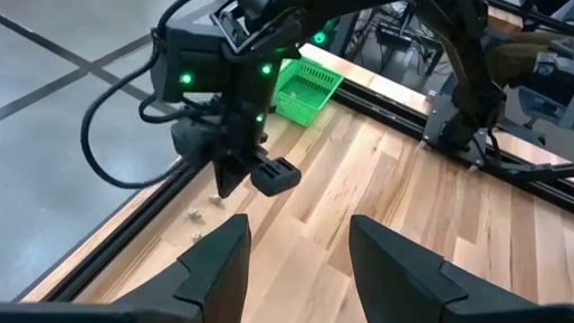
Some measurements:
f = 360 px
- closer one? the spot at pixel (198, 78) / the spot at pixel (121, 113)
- The spot at pixel (198, 78).
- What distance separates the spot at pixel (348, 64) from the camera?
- 91.2 cm.
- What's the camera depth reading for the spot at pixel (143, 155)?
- 164.8 cm.
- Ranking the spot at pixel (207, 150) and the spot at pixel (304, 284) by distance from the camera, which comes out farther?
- The spot at pixel (304, 284).
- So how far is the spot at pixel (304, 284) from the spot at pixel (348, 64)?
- 60.9 cm.
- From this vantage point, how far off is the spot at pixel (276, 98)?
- 68.4 cm.
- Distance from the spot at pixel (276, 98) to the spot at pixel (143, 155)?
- 116.4 cm.
